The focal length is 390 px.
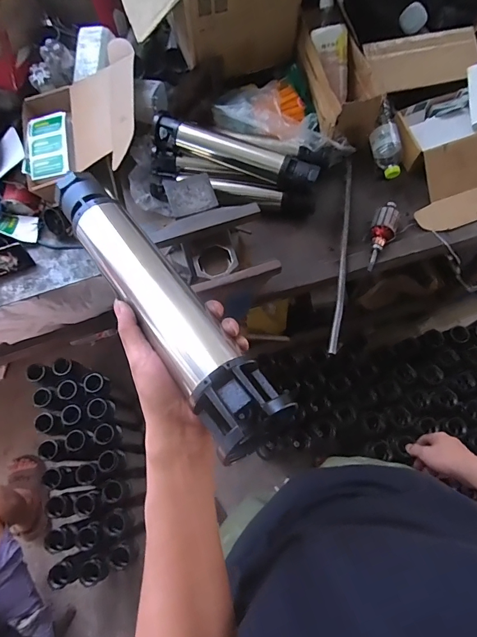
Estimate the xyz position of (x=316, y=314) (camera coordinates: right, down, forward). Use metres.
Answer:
(0.301, -0.016, 1.494)

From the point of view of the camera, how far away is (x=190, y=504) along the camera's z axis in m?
0.328

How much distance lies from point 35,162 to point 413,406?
120.1 centimetres

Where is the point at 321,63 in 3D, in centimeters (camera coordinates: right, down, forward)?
(18.7, -57.2, 86.6)

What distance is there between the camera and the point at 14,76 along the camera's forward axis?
39.79 inches

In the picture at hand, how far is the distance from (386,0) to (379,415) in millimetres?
1041

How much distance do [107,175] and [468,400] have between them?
45.47 inches

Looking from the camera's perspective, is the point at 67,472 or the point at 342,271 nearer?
the point at 342,271

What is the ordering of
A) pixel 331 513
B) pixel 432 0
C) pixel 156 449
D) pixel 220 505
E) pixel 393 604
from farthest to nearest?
pixel 220 505 → pixel 432 0 → pixel 331 513 → pixel 156 449 → pixel 393 604

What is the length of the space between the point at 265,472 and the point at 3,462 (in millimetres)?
967

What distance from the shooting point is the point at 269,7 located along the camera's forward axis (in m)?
0.829

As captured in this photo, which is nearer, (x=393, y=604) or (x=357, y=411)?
(x=393, y=604)

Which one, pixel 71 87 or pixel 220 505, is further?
pixel 220 505

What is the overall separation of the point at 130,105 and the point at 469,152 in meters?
0.773

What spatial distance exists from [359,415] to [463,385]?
31.5 cm

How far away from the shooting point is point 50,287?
97.4 centimetres

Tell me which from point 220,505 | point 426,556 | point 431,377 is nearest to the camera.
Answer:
point 426,556

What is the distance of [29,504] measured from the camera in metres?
1.276

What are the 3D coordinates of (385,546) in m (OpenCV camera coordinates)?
(0.112, 0.173, 0.293)

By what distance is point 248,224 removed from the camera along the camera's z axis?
2.823ft

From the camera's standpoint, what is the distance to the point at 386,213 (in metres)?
0.851

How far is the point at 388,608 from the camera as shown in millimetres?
246

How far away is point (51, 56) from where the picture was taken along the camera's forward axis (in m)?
0.934
